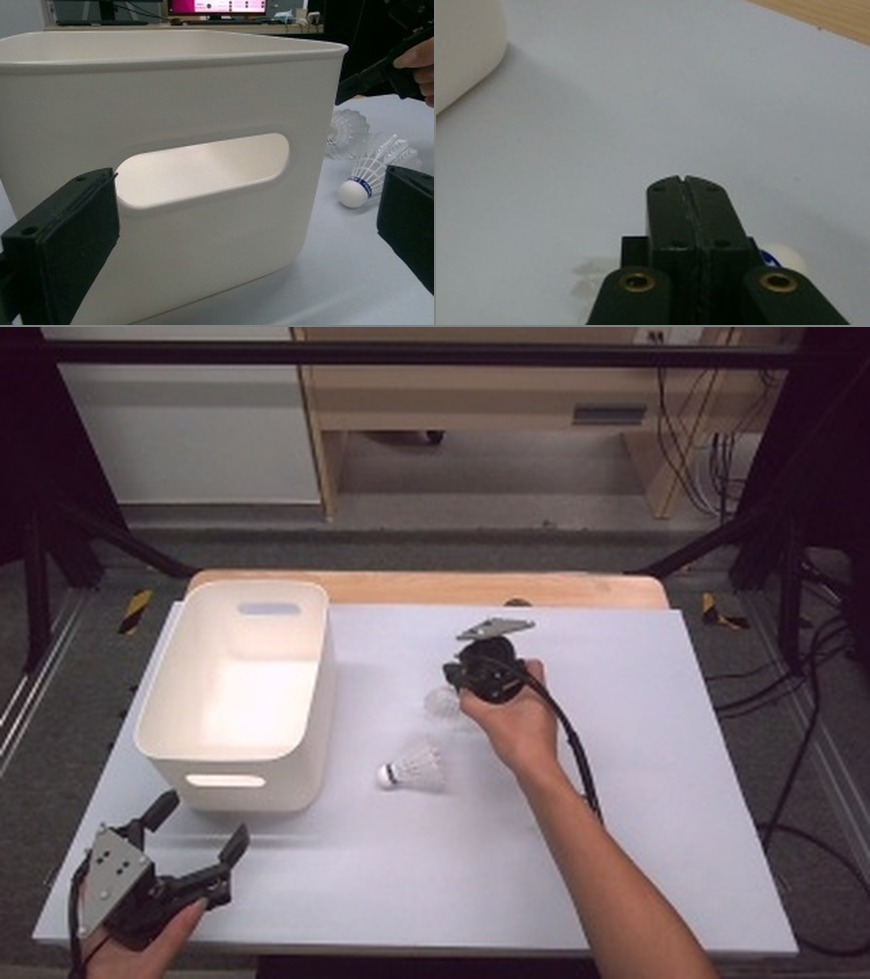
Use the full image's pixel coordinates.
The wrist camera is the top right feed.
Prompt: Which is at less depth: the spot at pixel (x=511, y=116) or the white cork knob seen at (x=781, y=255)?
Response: Looks like the white cork knob seen at (x=781, y=255).

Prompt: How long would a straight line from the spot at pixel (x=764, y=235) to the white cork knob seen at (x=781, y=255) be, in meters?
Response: Around 0.011 m, point to point.

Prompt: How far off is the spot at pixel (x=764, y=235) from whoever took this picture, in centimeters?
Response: Around 18.0 cm.

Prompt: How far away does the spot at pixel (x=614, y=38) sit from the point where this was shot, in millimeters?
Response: It's roughly 264 mm from the lens.

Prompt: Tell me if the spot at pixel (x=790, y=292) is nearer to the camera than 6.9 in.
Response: yes

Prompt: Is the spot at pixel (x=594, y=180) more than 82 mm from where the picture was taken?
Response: yes

